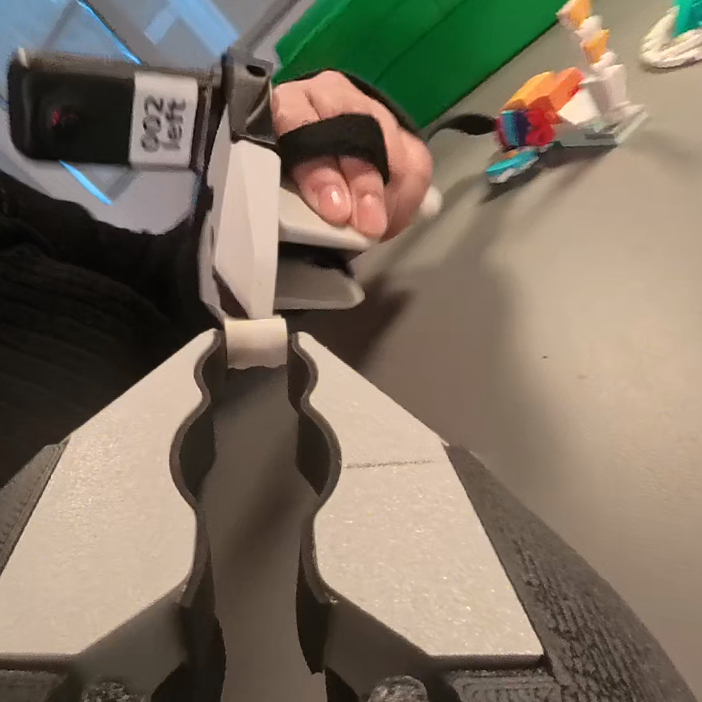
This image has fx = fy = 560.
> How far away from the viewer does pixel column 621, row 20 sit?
35.3 centimeters from the camera.
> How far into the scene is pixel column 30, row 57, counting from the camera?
21.3 centimeters.
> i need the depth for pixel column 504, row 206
About 29.8 centimeters from the camera.
